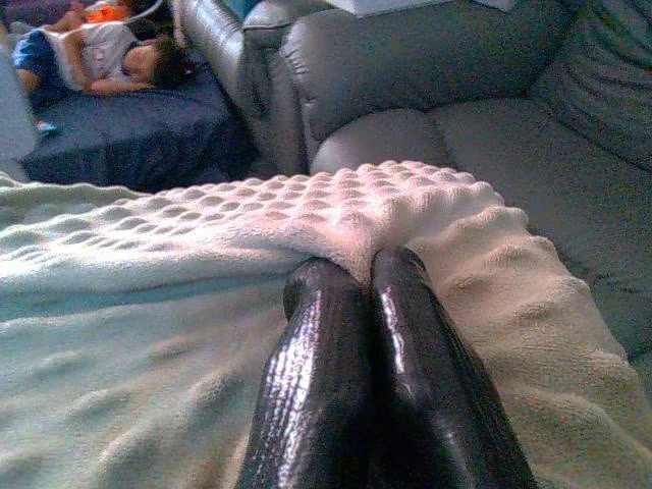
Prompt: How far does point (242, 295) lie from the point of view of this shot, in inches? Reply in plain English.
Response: Roughly 4.2 in.

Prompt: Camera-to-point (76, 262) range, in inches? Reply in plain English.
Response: Close to 4.4 in.

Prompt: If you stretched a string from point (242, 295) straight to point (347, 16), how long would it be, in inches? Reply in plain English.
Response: Just about 32.0 in.

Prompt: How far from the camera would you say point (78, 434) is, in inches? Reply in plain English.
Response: 3.3 in or so.

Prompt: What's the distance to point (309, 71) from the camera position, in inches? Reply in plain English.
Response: I'd say 29.1 in.

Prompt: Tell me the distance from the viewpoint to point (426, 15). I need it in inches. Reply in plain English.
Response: Somewhere near 31.7 in.

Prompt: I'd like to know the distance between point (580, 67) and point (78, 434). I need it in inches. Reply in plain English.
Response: Estimated: 38.0 in.

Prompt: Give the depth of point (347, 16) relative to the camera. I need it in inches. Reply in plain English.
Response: About 30.9 in from the camera.

